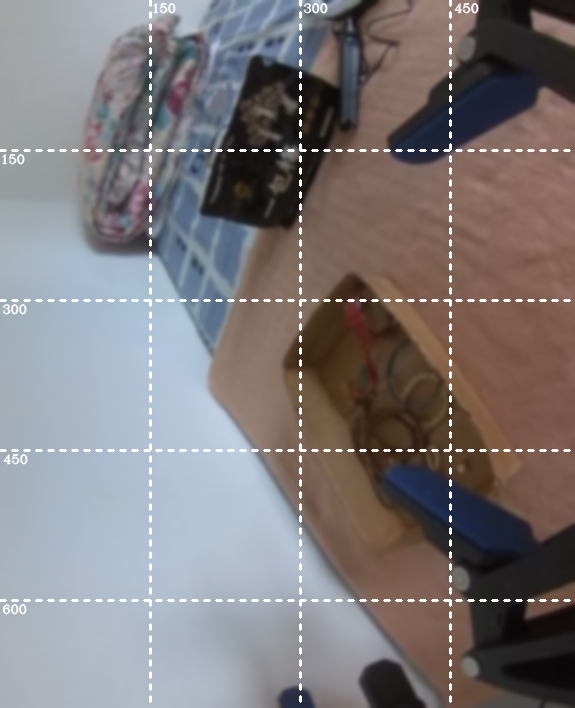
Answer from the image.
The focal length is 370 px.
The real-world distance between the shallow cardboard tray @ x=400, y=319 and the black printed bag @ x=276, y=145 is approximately 30 cm.
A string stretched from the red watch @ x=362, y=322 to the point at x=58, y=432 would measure 49 cm.
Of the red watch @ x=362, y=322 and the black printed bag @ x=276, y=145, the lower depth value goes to the red watch.
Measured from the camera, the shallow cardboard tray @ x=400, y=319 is 32 cm away.
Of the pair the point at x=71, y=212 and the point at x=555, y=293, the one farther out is the point at x=71, y=212.
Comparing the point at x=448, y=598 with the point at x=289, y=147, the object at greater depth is the point at x=289, y=147.
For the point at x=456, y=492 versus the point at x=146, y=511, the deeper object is the point at x=146, y=511.
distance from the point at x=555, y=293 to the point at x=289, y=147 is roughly 38 cm
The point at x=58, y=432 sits 49 cm from the camera.
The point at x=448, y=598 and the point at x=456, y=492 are 36 cm apart.
